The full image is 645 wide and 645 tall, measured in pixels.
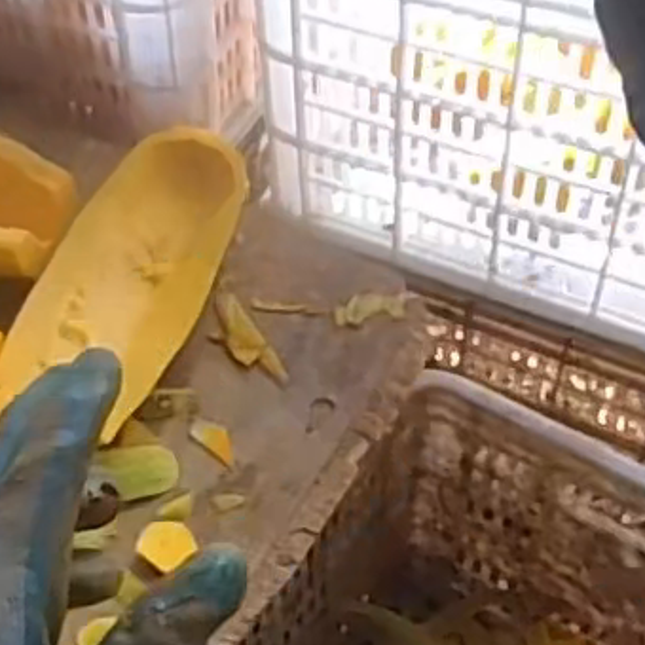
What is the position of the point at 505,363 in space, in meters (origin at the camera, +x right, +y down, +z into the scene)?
(0.152, 0.035, 0.927)

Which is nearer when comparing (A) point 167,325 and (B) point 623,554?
(A) point 167,325

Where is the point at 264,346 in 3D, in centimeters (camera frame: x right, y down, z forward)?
(-4.1, 1.7, 75.1)

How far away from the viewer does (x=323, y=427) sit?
0.719 m

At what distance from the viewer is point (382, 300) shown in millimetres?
791

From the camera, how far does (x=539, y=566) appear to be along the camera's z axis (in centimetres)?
87.3

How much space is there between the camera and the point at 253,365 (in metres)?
0.741

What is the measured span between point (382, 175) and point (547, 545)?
12.27 inches

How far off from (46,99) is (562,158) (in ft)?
1.482

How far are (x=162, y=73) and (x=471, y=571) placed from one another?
49.2cm

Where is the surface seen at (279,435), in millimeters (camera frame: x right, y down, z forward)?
(-29, 74, 710)

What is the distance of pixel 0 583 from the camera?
286 mm

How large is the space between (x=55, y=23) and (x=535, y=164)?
401 millimetres

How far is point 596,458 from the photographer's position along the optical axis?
30.07 inches

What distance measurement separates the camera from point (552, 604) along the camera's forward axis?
890 millimetres

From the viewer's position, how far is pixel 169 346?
69.8 centimetres

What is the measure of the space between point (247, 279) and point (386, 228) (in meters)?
0.139

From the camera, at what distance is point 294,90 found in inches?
31.95

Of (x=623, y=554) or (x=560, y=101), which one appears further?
(x=623, y=554)

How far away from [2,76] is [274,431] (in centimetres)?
45.0
